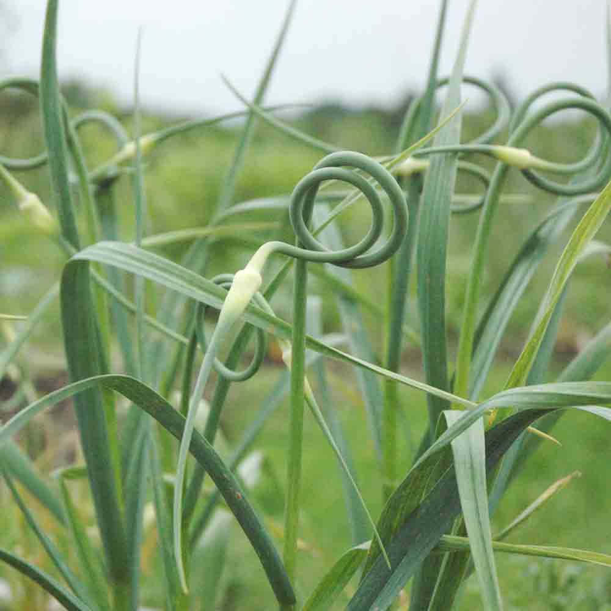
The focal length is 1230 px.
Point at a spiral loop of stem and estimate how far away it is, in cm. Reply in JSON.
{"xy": [369, 192], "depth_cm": 60.4}
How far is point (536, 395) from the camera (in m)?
0.61
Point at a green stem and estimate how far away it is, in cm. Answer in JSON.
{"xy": [296, 418], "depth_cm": 69.8}
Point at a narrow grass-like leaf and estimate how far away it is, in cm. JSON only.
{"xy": [217, 297], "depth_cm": 64.9}
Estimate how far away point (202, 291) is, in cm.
65.2
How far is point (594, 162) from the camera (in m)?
0.82
